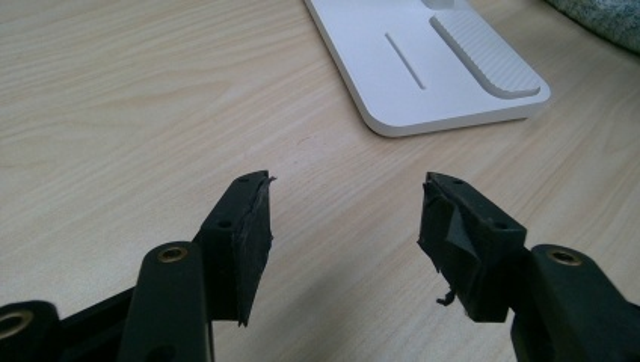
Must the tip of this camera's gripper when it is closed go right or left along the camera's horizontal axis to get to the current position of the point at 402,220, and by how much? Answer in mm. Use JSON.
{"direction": "right", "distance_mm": 29}

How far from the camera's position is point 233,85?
0.192 meters

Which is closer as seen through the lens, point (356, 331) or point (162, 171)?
point (356, 331)

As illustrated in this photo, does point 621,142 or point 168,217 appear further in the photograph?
point 621,142

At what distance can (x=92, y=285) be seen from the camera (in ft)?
0.403

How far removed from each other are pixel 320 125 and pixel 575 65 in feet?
0.711

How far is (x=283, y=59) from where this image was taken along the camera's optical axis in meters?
0.211

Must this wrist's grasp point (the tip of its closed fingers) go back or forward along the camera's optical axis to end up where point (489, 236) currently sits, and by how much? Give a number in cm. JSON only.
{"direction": "back", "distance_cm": 4.1}

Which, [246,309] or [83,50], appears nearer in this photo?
[246,309]

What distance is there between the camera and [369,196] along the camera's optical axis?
0.160m

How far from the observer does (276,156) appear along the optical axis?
0.167 meters

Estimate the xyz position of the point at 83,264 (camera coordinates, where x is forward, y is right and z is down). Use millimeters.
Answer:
(126, -92, 32)

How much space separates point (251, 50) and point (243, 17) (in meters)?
0.039

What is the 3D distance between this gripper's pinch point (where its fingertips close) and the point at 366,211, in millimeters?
44

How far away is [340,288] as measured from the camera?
13.4 cm

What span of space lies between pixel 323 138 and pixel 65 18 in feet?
0.605

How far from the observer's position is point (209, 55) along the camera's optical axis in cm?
20.4

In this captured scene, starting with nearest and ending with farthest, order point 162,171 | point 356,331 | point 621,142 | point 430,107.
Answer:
1. point 356,331
2. point 162,171
3. point 430,107
4. point 621,142

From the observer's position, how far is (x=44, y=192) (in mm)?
141

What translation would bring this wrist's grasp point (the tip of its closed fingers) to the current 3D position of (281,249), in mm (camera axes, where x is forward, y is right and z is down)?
(26, -26, 22)

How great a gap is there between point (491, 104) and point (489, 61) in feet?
0.122

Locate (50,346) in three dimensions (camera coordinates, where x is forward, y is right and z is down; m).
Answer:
(0.049, -0.041, 0.025)

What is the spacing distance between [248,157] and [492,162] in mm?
134

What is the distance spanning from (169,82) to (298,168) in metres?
0.093

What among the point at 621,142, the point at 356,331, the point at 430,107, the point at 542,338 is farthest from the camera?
the point at 621,142

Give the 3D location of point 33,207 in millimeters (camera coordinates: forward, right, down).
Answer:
(137, -120, 11)

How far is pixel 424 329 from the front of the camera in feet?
0.423
